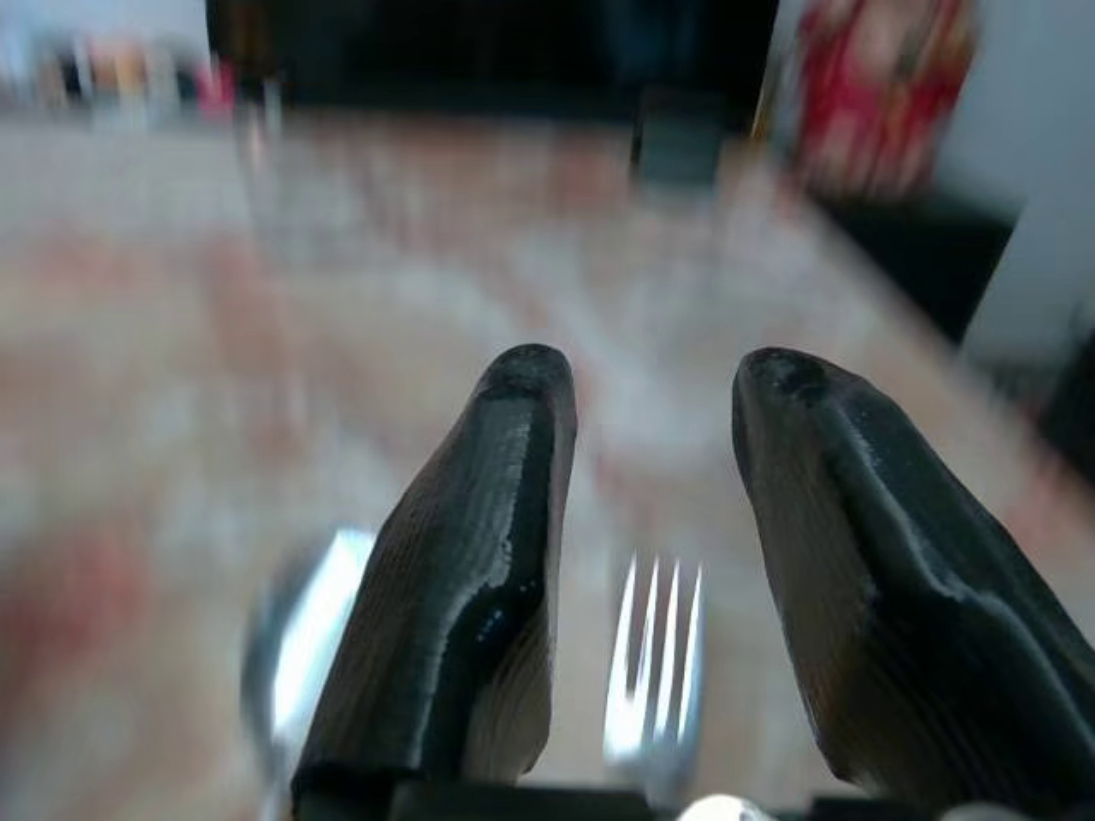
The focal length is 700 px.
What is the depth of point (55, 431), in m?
0.253
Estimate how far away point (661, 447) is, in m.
0.263
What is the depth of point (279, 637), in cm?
16.3
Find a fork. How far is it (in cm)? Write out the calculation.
Location: (654, 681)
Edge pixels: (610, 676), (701, 687)
Apparent span = √((701 − 610)² + (687 − 676)²) = 92 px
Real span ≈ 2.4 cm
Depth = focal length × real span ÷ apparent span = 700 × 2.4 ÷ 92 = 18.3 cm
